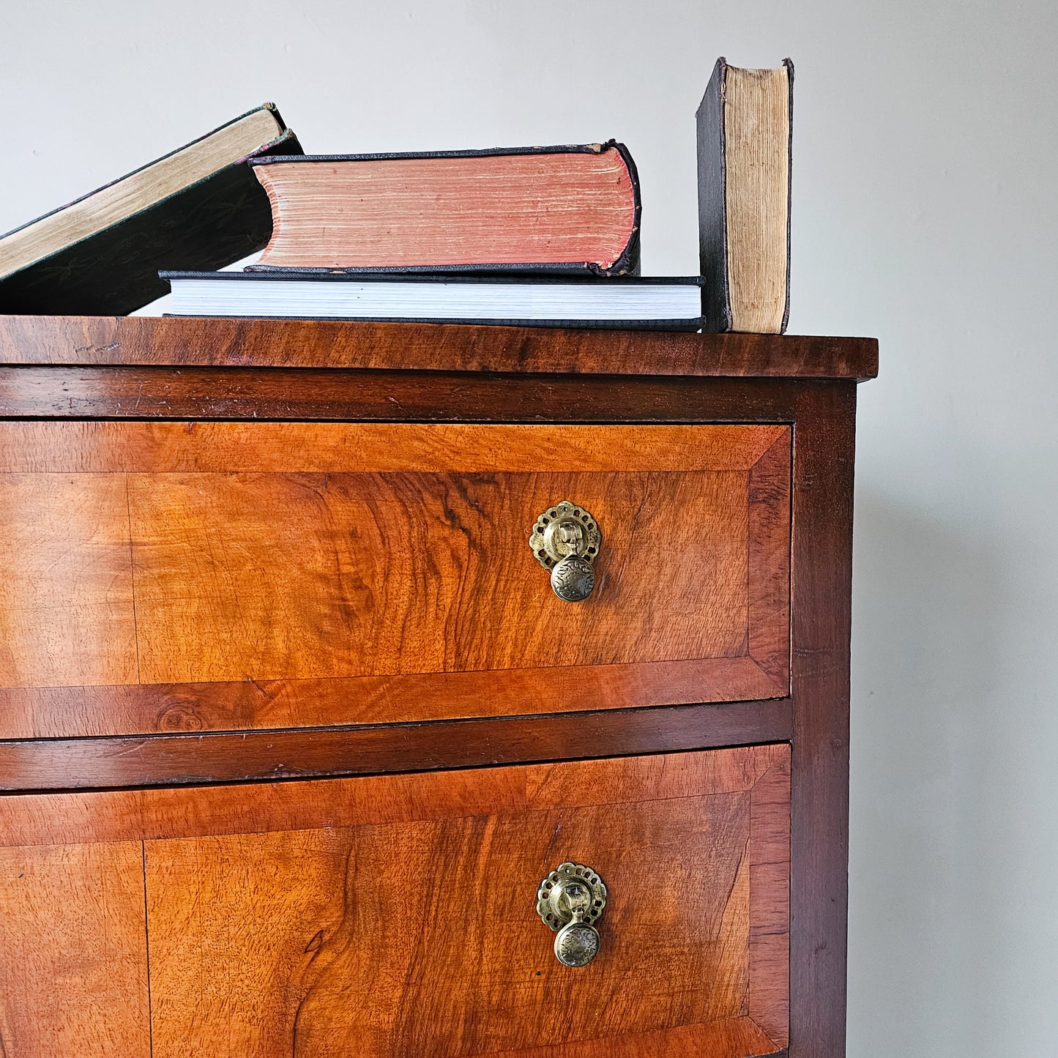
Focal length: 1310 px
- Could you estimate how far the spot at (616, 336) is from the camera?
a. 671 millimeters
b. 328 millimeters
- a. 671 millimeters
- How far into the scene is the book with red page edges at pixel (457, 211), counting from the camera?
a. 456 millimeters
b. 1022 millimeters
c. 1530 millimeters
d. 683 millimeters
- d. 683 millimeters
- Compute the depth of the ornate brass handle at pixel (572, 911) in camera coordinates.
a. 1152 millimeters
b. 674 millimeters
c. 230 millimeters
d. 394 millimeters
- b. 674 millimeters
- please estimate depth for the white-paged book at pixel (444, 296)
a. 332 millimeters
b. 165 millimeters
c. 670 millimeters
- c. 670 millimeters
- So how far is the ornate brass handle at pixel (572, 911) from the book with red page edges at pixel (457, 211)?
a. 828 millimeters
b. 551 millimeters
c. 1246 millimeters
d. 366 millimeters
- d. 366 millimeters
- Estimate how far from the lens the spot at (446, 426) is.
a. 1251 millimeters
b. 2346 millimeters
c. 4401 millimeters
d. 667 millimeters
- d. 667 millimeters
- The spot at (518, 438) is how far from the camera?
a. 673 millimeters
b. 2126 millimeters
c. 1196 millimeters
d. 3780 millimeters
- a. 673 millimeters
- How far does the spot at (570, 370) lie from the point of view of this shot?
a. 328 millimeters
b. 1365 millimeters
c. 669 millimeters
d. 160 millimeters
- c. 669 millimeters
